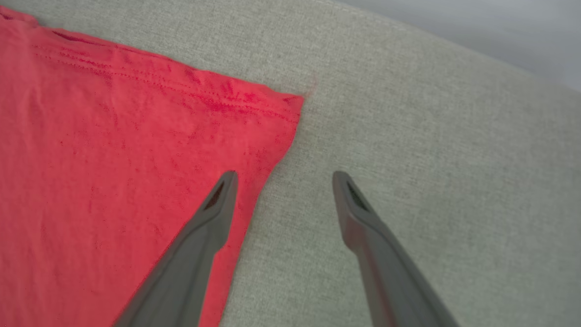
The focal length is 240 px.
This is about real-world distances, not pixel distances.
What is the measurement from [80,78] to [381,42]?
0.708 ft

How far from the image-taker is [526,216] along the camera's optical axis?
0.177 m

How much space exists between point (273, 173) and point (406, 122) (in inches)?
4.06

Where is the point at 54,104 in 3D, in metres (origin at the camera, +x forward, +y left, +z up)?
(0.146, 0.155, 0.039)

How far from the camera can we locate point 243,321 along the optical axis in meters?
0.156

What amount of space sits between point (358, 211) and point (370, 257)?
0.056ft

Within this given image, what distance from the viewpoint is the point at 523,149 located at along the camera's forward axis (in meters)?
0.184

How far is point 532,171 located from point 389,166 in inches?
4.60

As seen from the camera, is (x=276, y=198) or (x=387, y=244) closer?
(x=387, y=244)

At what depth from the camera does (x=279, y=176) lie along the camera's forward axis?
0.538 feet

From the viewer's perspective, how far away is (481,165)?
0.583 ft

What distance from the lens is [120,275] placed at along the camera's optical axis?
142mm

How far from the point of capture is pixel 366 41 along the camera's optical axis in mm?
185

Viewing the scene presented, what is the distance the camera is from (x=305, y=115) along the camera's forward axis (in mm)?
170

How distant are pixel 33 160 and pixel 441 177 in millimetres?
274

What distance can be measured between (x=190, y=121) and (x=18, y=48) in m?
0.136

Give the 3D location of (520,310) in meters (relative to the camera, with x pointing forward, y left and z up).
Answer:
(0.171, -0.169, -0.108)

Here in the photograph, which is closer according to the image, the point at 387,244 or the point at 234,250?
the point at 387,244

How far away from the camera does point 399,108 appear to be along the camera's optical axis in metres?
0.178

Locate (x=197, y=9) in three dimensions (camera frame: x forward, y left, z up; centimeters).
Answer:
(17.5, 7.0, 11.6)

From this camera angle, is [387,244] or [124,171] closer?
[387,244]
